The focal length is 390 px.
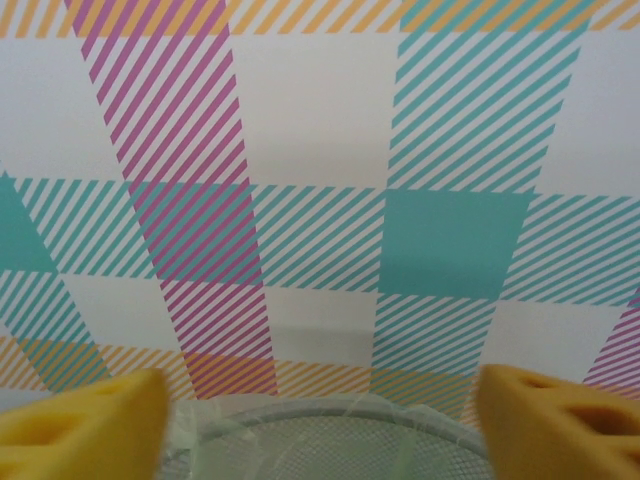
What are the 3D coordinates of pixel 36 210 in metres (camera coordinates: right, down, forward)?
(-0.206, -0.023, 0.288)

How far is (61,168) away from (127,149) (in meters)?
0.055

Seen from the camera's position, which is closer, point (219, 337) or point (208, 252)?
point (208, 252)

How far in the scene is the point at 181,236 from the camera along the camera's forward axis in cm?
28.5

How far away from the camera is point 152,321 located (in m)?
0.344

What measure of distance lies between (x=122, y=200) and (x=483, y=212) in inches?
9.54

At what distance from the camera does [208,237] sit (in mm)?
283

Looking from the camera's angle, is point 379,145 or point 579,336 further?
point 579,336

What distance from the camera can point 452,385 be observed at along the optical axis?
34.5cm

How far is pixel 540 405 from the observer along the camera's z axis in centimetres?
6.9

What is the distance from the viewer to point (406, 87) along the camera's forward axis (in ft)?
0.685

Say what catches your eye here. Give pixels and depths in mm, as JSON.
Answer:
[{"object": "pale-green lined bin", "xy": [330, 452], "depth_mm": 192}]

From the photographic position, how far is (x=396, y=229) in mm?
261

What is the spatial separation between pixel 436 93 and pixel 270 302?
19.3cm

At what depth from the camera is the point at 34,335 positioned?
0.377 metres

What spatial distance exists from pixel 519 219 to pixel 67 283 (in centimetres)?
35.2

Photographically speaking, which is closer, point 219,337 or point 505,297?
point 505,297

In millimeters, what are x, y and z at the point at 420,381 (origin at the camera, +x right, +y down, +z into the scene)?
(93, 124, 347)
